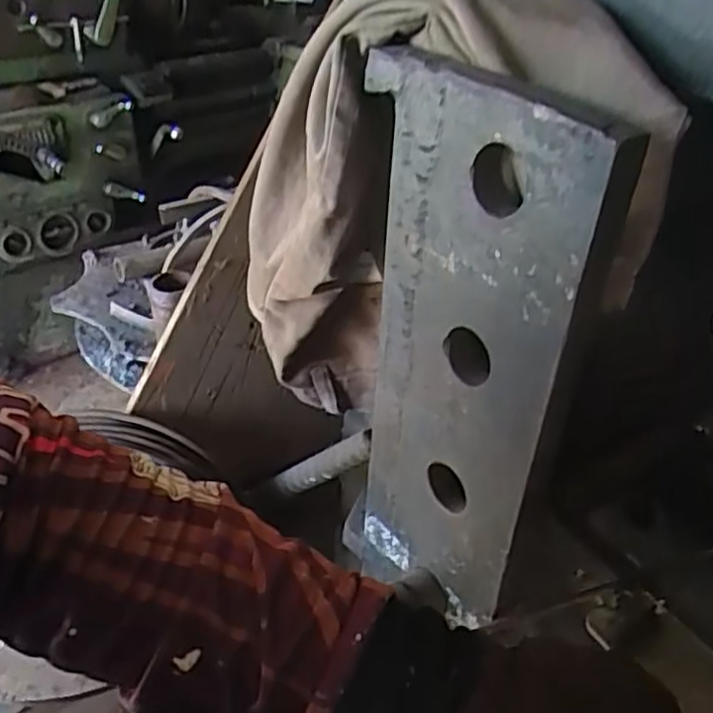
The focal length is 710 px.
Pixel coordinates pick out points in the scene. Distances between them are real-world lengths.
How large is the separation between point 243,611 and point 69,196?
187.4 centimetres

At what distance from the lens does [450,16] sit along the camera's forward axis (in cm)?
32.2

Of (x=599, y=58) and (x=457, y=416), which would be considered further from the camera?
(x=457, y=416)

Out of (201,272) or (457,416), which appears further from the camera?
(201,272)

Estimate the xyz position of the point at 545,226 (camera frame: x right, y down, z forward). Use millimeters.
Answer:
(79, -54, 299)

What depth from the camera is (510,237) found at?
1.034 ft

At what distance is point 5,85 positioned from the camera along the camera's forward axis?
1769 millimetres

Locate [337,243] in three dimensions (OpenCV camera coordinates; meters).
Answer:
(-0.011, -0.066, 0.414)

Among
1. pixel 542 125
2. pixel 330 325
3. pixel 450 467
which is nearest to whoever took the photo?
pixel 542 125

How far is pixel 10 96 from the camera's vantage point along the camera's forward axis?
1762 mm

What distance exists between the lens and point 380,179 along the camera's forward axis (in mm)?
381

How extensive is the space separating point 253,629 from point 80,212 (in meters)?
1.89

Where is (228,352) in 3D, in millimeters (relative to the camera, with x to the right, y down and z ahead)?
(-110, -4, 615)

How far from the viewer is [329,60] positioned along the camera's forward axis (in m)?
0.35

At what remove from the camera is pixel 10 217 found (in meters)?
1.84

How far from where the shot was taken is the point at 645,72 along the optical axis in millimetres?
311

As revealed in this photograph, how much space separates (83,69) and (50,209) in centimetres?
38.1

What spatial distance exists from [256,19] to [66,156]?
2.412 ft

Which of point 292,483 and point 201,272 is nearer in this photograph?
point 292,483

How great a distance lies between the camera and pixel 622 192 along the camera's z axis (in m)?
0.28

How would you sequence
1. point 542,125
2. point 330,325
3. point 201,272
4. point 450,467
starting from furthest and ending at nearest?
point 201,272 → point 330,325 → point 450,467 → point 542,125

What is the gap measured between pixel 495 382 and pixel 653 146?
5.01 inches

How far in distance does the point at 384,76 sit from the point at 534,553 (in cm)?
33.5
